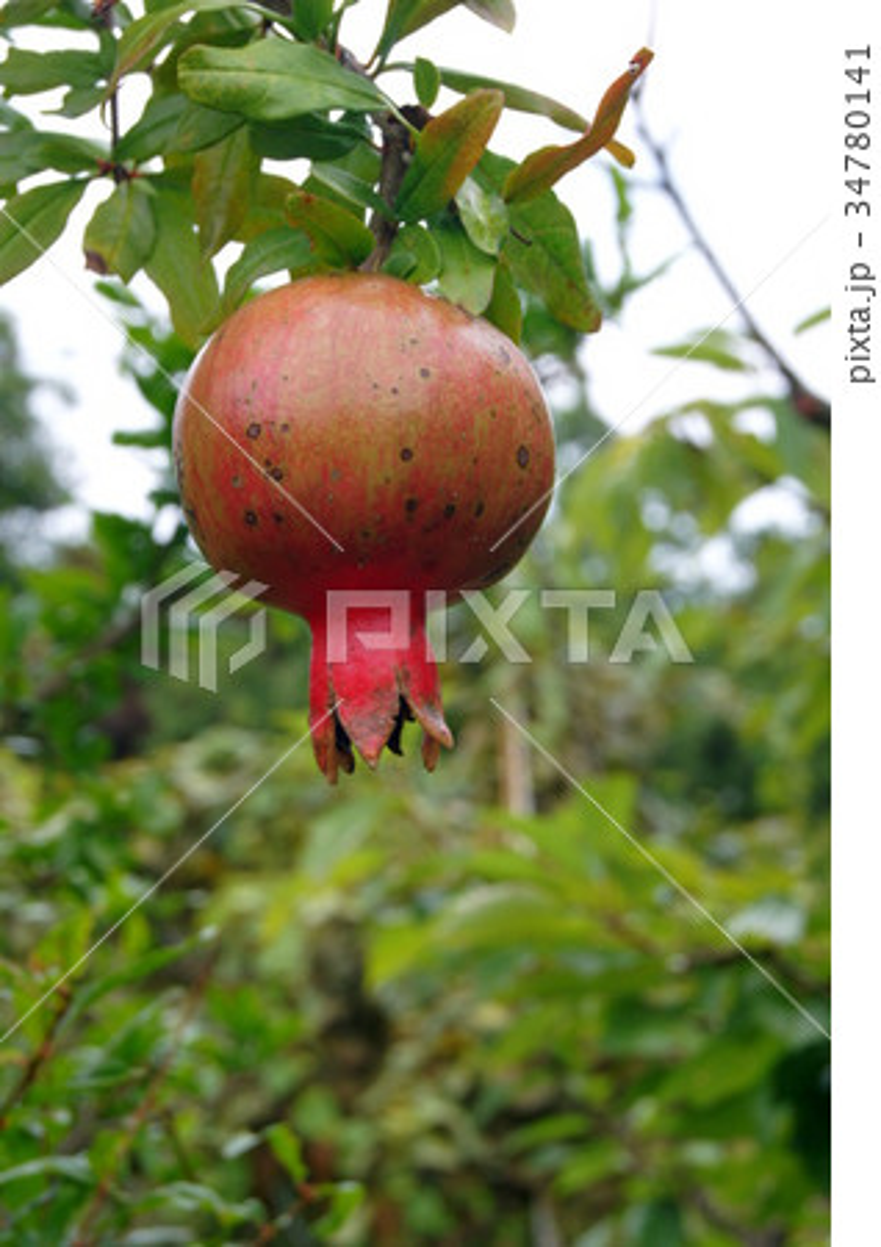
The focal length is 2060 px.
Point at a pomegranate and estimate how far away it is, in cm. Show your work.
Location: (364, 483)
Edges: (347, 272), (392, 749)
Size in pixels = sqrt((392 - 347)^2 + (749 - 272)^2) = 479 px
Physical size: about 10.2 cm
Depth = focal length * physical size / size in pixels = 2060 * 10.2 / 479 = 43.9 cm
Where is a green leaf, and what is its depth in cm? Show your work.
Location: (272, 81)
Edges: (178, 73), (383, 98)
Size in pixels = sqrt((383 - 178)^2 + (98 - 73)^2) = 207 px
Physical size: about 4.3 cm
Depth = focal length * physical size / size in pixels = 2060 * 4.3 / 207 = 42.8 cm
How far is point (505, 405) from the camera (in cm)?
44.2
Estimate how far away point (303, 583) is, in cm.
45.2
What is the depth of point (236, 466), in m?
0.438
